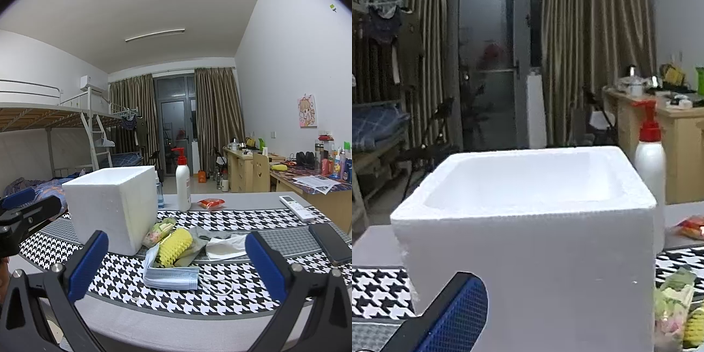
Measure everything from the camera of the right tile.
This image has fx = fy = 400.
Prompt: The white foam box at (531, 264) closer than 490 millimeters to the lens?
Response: Yes

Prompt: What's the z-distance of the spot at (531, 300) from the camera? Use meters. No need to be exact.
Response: Roughly 0.26 meters.

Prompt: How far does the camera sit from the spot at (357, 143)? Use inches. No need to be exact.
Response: About 118 inches from the camera.

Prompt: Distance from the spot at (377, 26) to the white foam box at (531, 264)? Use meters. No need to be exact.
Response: They're about 3.02 meters apart.

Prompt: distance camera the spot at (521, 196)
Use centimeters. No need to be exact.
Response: 42 centimeters, roughly.

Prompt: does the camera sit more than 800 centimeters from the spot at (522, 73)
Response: No

